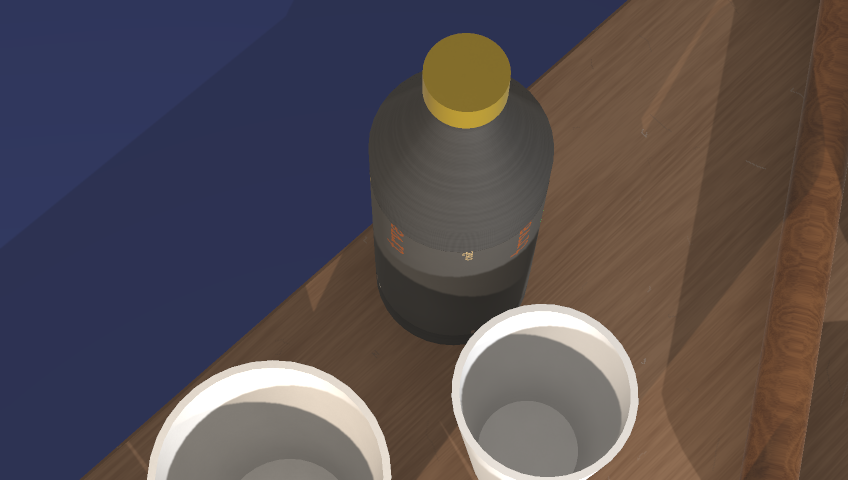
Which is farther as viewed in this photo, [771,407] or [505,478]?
[771,407]

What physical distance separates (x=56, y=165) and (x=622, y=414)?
959mm

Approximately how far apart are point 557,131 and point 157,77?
818mm

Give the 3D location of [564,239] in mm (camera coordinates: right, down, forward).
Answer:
(65, 0, 725)

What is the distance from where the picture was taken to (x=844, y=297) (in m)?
0.72

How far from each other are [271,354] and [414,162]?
17.5 cm

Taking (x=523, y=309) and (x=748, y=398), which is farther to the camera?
(x=748, y=398)

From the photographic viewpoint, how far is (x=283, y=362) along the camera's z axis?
0.60 metres

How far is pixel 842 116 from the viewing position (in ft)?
2.37

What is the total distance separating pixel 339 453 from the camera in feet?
2.14

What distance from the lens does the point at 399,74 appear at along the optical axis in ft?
4.90

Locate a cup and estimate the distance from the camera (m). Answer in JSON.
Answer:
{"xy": [543, 395], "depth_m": 0.685}

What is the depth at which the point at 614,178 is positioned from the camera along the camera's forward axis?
73.6 cm

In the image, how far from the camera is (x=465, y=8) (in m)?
1.52

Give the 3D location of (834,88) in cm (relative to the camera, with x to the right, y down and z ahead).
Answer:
(19.1, -7.0, 72.6)

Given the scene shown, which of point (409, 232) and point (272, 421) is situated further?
point (272, 421)

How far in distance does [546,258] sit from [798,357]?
122mm

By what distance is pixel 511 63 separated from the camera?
149.9 centimetres
